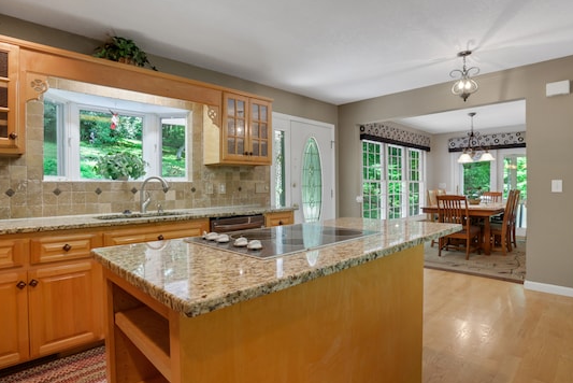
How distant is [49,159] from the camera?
2518 millimetres

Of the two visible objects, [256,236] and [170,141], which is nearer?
[256,236]

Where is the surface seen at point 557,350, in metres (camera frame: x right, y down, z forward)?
(1.80, 1.06, 2.26)

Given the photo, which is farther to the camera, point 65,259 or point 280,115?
point 280,115

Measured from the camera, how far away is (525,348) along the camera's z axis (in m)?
2.29

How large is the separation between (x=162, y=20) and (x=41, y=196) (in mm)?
1589

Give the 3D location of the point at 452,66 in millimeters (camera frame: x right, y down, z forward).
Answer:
(1711, -1299, 3444)

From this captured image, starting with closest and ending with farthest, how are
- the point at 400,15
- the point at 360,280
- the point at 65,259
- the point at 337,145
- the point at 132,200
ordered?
the point at 360,280 → the point at 65,259 → the point at 400,15 → the point at 132,200 → the point at 337,145

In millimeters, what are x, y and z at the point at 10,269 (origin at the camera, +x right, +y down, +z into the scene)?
(-1582, 446, 1810)

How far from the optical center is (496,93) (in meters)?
3.66

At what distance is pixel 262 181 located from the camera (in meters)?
4.00

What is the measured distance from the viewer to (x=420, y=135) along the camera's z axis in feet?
25.5

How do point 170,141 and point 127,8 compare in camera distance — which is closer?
point 127,8

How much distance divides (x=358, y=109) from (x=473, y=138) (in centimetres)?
411

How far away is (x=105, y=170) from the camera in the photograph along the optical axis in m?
2.75

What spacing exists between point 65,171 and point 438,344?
10.3 feet

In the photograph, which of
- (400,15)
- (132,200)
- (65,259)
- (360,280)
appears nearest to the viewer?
(360,280)

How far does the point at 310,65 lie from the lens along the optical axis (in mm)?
3372

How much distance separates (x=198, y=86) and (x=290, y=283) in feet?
8.45

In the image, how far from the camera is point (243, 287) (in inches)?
30.0

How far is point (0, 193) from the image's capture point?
2188 mm

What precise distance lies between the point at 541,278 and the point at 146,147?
4.17 meters

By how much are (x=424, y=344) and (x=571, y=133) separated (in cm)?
256
